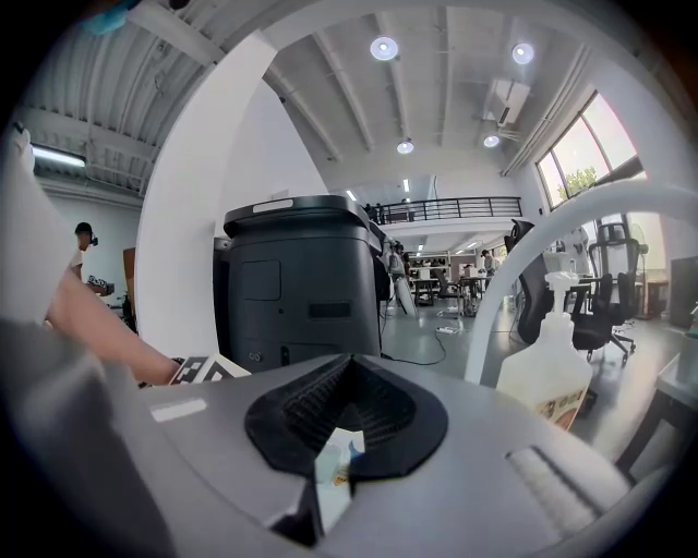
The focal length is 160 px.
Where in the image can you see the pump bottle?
[550, 366]

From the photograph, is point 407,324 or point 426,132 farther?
point 426,132

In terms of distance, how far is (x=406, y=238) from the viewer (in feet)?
18.50

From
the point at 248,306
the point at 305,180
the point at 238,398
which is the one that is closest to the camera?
the point at 238,398

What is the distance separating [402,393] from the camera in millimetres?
63

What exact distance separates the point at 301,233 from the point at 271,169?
6.375 ft

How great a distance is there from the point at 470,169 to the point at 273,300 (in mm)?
6698

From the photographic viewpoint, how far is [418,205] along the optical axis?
5513 millimetres

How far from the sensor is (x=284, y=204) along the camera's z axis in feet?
1.36

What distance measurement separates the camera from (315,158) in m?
5.13

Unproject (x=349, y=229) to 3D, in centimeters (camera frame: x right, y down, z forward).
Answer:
(-1.0, -13.4, 49.1)

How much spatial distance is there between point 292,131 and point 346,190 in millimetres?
3981

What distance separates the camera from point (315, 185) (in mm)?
2823

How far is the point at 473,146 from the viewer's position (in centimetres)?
398.3

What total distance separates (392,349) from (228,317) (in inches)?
69.58

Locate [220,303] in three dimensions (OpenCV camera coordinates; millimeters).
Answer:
(-510, 117, 531)

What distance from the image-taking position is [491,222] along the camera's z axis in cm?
424.8

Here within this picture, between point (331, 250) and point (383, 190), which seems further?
point (383, 190)
